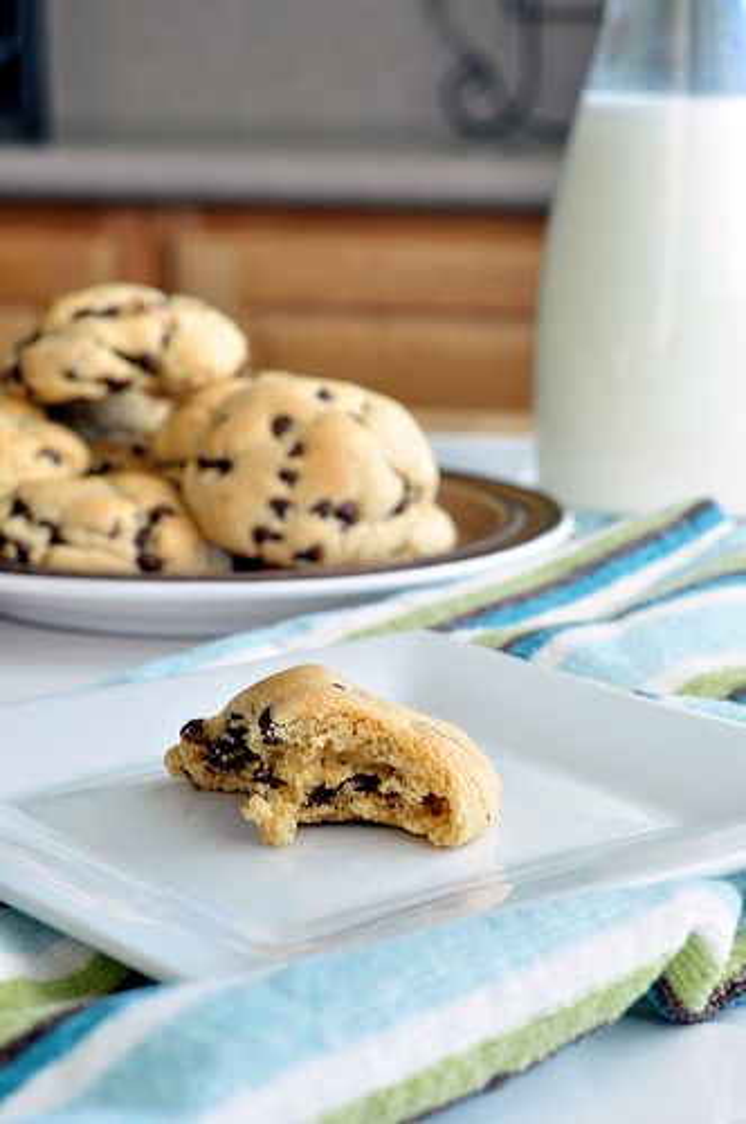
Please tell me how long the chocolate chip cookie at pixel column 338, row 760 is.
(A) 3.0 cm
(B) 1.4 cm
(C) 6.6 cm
C
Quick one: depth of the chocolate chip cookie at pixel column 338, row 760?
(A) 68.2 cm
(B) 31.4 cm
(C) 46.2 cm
A
